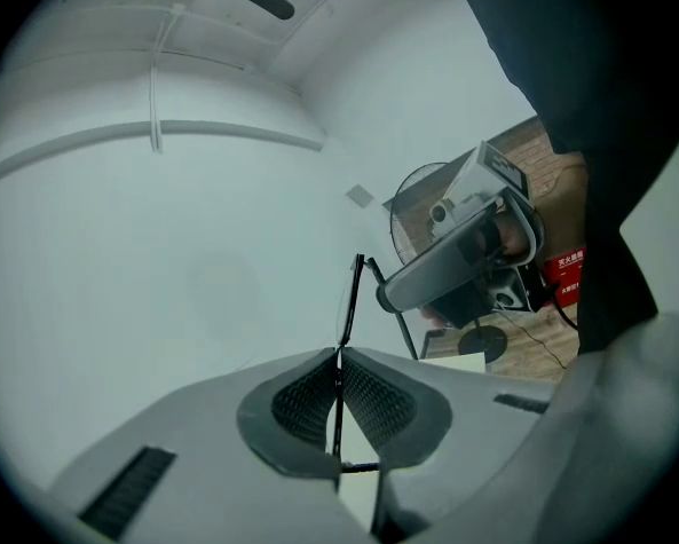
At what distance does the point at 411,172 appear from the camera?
1.23 m

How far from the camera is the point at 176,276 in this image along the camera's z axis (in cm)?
42.6

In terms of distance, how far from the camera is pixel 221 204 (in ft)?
1.98

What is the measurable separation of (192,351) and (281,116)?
159.6 cm

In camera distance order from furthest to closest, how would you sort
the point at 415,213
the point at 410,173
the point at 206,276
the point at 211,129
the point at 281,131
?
the point at 415,213 > the point at 410,173 > the point at 281,131 > the point at 211,129 > the point at 206,276

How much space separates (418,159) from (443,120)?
1.281ft

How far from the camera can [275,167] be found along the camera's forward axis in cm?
89.9

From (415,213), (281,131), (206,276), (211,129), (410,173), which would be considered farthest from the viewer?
(415,213)

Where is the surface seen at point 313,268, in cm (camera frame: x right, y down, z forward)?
(-13.2, -1.7, 86.2)

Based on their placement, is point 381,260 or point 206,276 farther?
point 381,260

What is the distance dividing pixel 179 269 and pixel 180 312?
0.14 m

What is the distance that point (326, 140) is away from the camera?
141.8cm

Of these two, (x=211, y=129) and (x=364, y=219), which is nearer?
(x=211, y=129)

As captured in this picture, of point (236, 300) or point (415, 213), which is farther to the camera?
point (415, 213)

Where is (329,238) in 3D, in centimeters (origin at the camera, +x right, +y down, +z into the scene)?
(-6.2, -20.2, 103.2)

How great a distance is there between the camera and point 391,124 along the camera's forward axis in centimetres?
114.8

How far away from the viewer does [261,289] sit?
24.98 inches

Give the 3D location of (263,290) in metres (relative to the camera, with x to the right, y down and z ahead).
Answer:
(-0.294, 0.073, 0.640)

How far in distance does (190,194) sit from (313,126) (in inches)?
55.69

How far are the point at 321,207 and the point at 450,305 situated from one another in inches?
42.33

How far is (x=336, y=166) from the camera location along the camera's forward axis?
1459mm

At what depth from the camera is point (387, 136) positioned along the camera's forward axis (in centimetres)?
120.3

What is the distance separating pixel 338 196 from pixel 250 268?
0.95m
